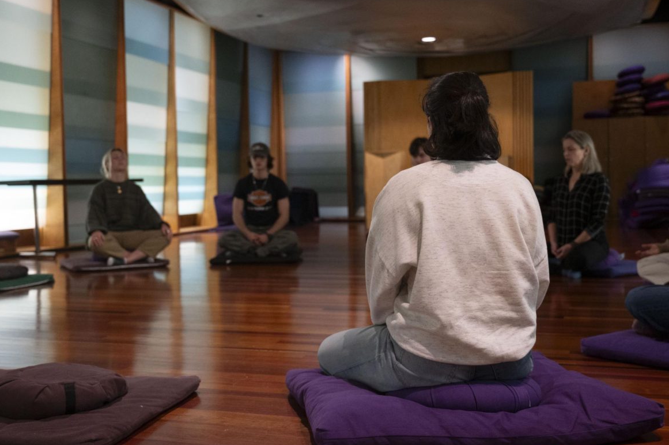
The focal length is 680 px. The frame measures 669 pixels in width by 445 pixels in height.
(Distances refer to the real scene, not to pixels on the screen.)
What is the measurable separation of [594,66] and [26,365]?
9.68 metres

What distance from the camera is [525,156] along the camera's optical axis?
8.72m

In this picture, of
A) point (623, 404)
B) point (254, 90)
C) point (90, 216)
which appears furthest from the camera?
point (254, 90)

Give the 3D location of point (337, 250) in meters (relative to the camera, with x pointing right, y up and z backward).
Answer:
(0.03, -0.28, -6.75)

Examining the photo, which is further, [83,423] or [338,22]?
[338,22]

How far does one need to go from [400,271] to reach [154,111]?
7.10 meters

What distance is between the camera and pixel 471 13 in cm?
735

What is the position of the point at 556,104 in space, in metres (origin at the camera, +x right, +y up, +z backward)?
(3.42, 1.81, -10.52)

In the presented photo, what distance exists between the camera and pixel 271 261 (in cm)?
576

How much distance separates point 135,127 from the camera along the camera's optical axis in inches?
315

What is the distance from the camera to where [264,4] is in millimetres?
7058

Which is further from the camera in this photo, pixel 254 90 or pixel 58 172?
pixel 254 90

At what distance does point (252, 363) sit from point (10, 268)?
2.85 metres

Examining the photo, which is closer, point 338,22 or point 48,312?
point 48,312

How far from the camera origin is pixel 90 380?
83.9 inches

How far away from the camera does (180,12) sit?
28.8ft

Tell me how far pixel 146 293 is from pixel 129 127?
4007mm

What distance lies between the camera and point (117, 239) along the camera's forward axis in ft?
18.5

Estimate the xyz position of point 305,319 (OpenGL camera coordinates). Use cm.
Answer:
(-15, -50, -350)

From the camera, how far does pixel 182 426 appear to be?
6.66ft

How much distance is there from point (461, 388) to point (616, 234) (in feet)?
21.3

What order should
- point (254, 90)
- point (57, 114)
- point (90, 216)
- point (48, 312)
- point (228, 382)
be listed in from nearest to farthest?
point (228, 382) < point (48, 312) < point (90, 216) < point (57, 114) < point (254, 90)

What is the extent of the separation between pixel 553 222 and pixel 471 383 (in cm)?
330
